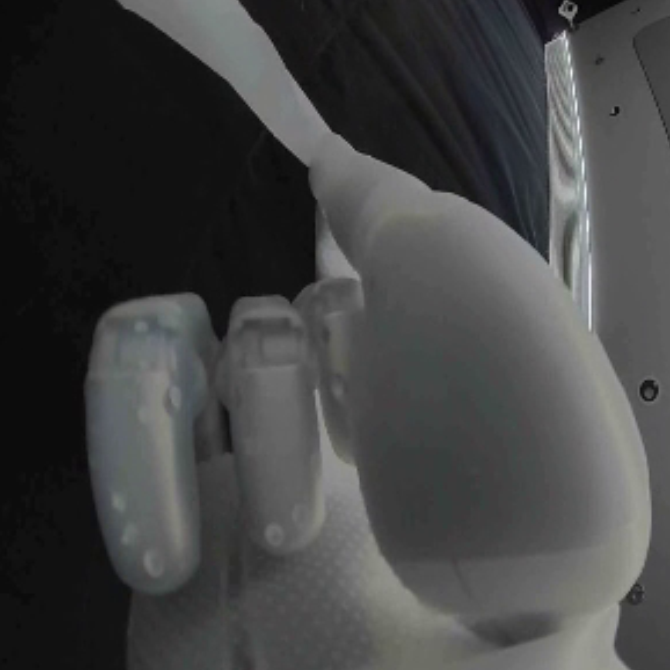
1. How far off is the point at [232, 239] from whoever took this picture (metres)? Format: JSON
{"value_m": 0.490}
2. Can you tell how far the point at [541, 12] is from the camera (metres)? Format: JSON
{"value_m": 1.562}
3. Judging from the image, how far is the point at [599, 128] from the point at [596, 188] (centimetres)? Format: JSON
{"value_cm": 39.8}
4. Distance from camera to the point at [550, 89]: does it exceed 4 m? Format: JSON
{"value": false}
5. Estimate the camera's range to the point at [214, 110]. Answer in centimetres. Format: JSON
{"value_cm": 45.9}
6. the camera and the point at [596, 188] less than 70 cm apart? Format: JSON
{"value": false}
